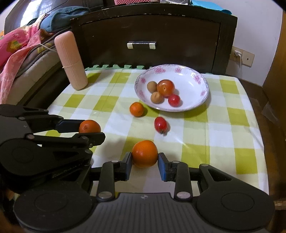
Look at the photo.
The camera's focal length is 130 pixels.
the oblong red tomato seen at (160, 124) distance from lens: 0.256 m
